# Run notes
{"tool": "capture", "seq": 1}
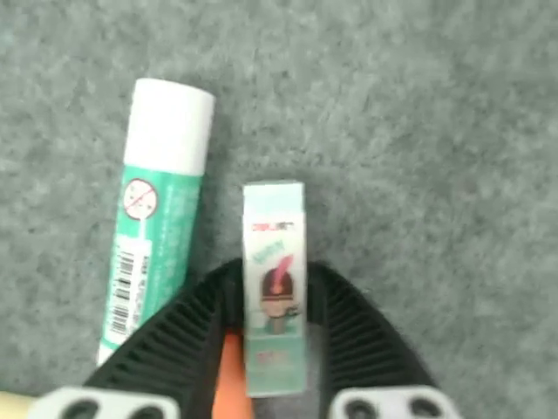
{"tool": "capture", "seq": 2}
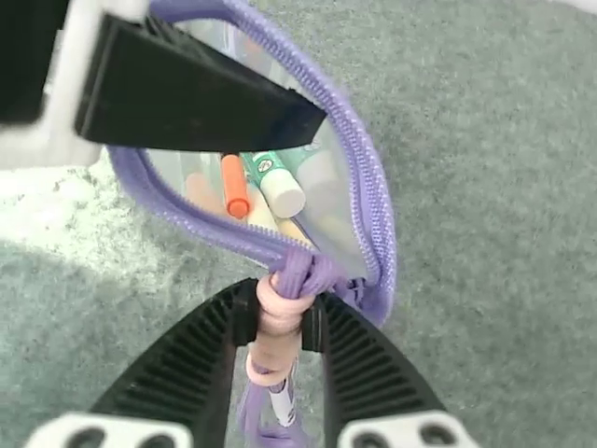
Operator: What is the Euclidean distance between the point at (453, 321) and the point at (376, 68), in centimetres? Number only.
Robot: 22.5
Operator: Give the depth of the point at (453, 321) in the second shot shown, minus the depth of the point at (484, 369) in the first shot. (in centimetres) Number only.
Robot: 15.8
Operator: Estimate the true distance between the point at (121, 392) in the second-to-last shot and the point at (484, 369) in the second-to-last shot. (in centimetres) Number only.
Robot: 11.7
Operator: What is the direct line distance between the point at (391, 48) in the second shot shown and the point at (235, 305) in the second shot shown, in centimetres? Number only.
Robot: 33.6
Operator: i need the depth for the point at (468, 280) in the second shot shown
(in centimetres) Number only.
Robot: 30.3
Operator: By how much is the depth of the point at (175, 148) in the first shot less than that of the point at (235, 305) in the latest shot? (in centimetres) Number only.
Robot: 2.4
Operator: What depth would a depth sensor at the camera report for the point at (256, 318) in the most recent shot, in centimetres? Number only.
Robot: 12.4
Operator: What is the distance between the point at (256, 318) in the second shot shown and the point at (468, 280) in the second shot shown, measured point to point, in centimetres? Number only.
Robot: 22.2
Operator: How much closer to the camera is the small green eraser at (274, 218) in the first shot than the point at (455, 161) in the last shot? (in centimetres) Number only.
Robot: 24.0
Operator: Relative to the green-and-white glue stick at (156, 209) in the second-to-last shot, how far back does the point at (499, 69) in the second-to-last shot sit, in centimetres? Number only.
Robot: 2.7
